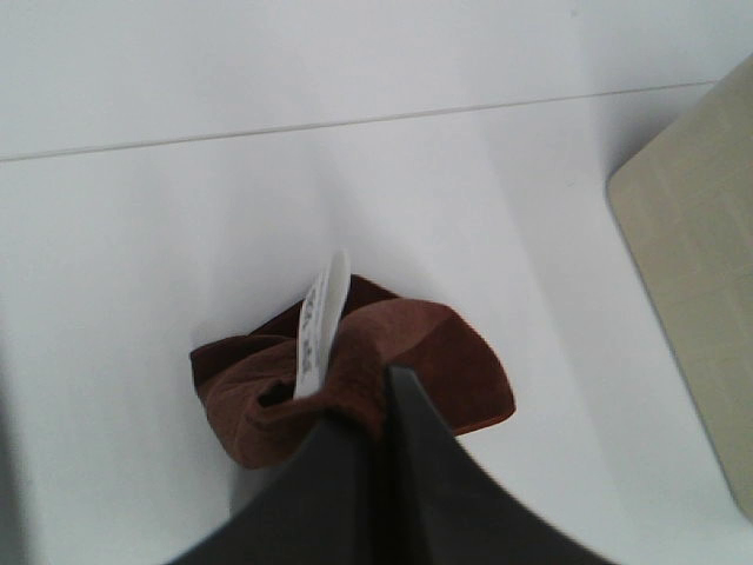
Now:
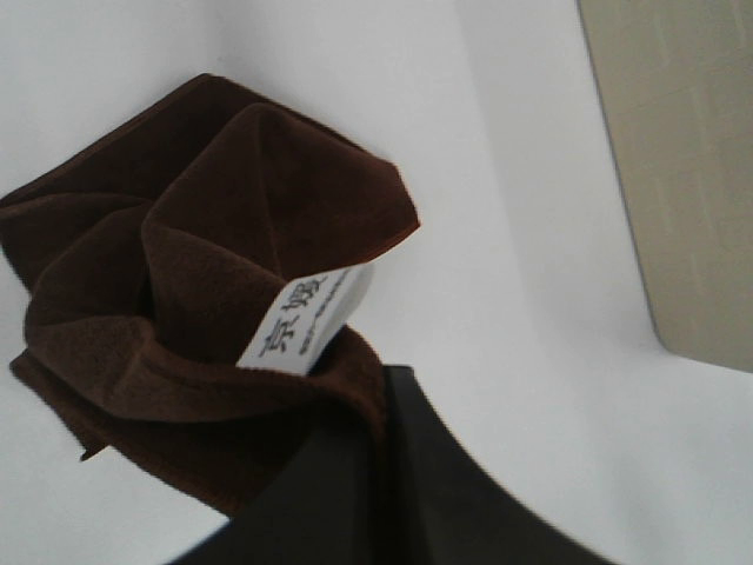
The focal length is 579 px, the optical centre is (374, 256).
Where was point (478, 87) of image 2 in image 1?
[548, 285]
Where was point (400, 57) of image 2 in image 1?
[484, 263]
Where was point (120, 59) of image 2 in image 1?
[278, 274]
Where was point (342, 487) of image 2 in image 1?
on the gripper
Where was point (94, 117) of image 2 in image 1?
[258, 317]
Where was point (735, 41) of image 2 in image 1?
out of view
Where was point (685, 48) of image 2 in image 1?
[721, 258]
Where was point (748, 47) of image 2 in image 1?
out of view
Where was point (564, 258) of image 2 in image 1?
[639, 433]
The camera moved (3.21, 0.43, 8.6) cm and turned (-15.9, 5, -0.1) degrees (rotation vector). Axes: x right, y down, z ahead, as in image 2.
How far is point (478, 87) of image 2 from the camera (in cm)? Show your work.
In image 1: (548, 285)
Lens distortion: small
Without the rotation = (548, 285) rotated by (15.9, -5, 0.1) degrees = (498, 123)
Parallax in y = 123 - 87 = 36 px
Pixels from centre = 123 - 256 = -133 px
Depth = (focal length * move down - pixels from centre * move ahead) / parallax = (579 * 0.43 - (-133) * 8.6) / 36 = (248.97 - (-1143.8)) / 36 = 1392.77 / 36 = 38.7 cm
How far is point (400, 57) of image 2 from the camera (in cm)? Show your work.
In image 1: (484, 263)
Lens distortion: small
Without the rotation = (484, 263) rotated by (15.9, -5, 0.1) degrees = (435, 100)
Parallax in y = 100 - 57 = 43 px
Pixels from centre = 100 - 256 = -156 px
Depth = (focal length * move down - pixels from centre * move ahead) / parallax = (579 * 0.43 - (-156) * 8.6) / 43 = (248.97 - (-1341.6)) / 43 = 1590.57 / 43 = 37.0 cm
